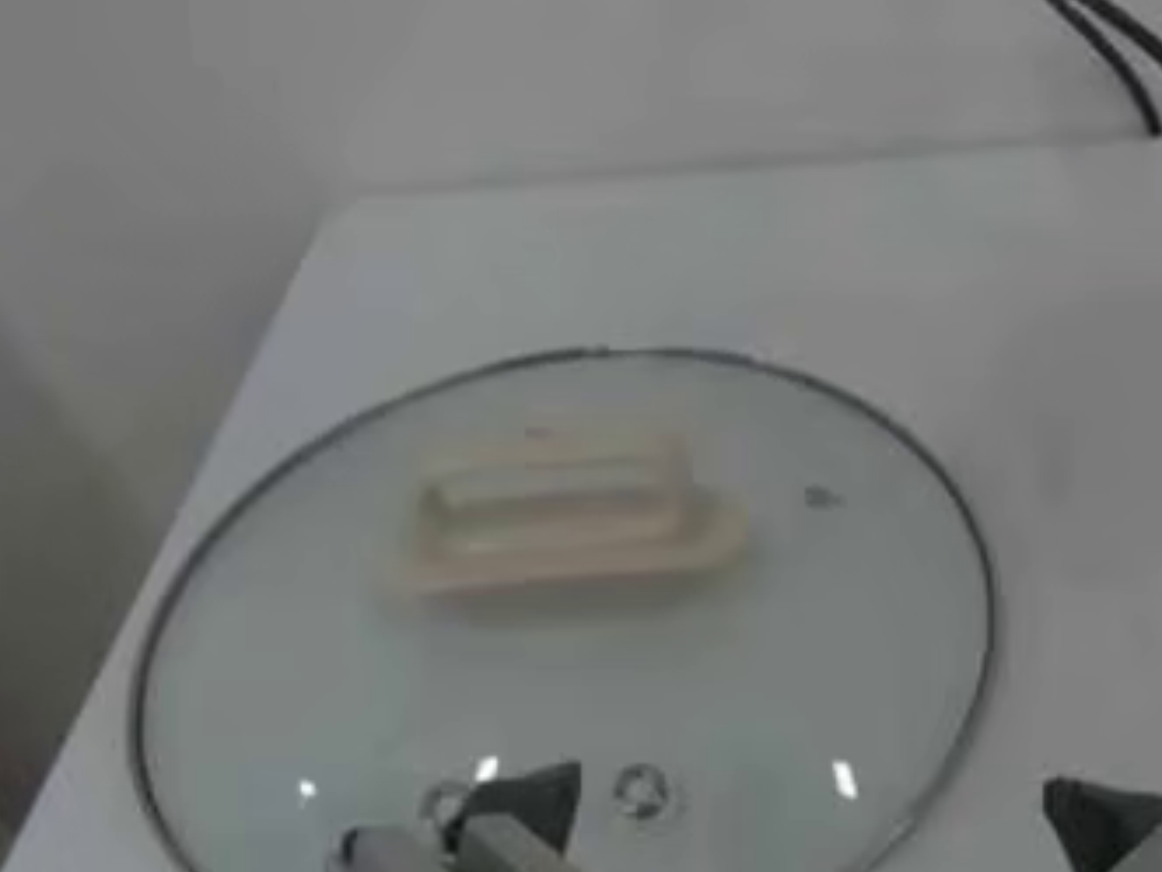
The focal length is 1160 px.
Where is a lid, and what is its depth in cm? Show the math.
Location: (621, 562)
Edges: (135, 702), (987, 578)
Size in pixels = sqrt((987 - 135)^2 + (702 - 578)^2) = 861 px
Real size: about 28.0 cm
Depth = focal length * real size / size in pixels = 1160 * 28.0 / 861 = 37.7 cm
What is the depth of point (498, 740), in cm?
34.6
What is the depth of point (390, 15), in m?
0.57
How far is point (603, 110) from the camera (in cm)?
61.1
